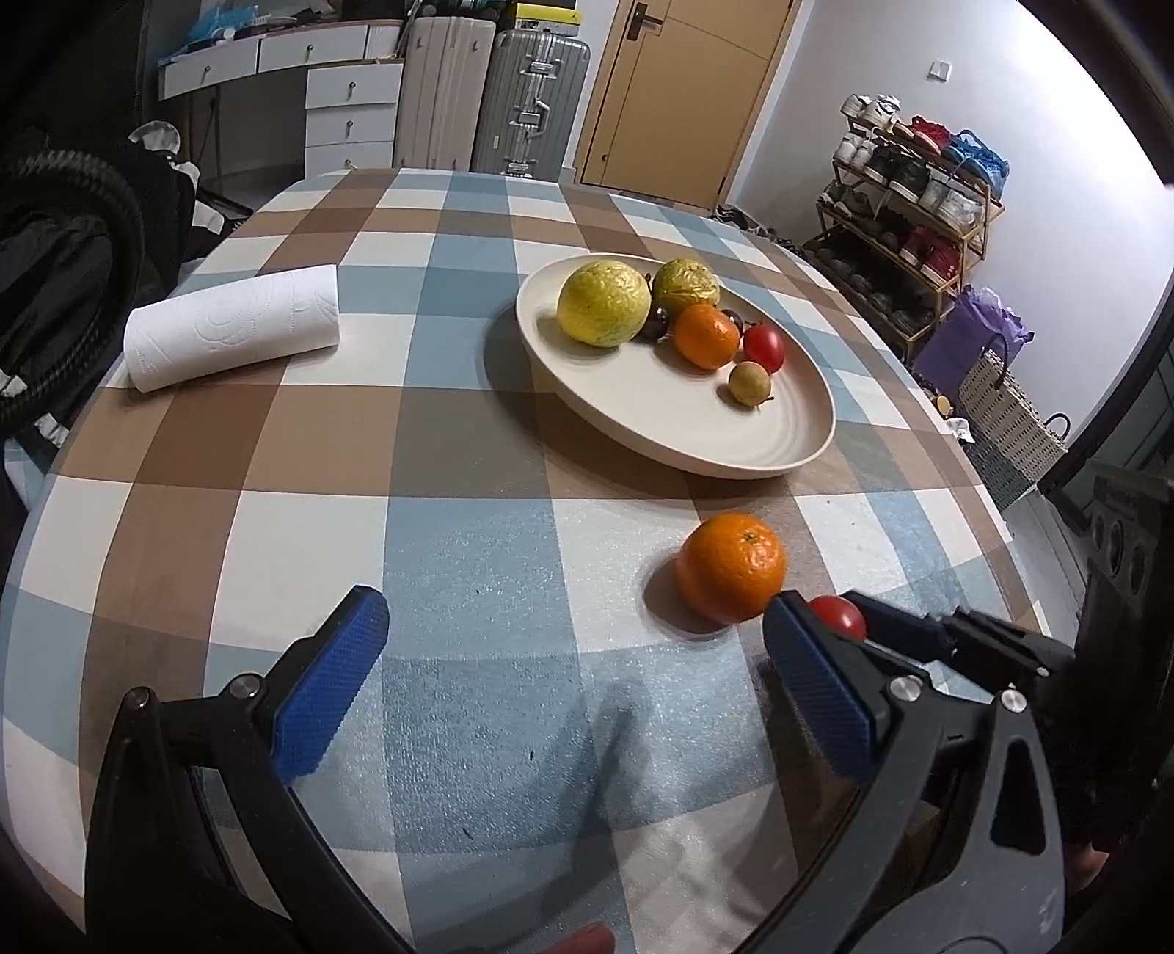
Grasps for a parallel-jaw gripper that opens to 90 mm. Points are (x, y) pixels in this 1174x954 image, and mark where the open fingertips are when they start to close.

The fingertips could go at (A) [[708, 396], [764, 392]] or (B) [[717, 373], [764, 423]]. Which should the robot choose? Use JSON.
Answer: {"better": "A", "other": "blocked"}

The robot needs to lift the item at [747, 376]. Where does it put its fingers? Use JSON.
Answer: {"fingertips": [[703, 401], [773, 396]]}

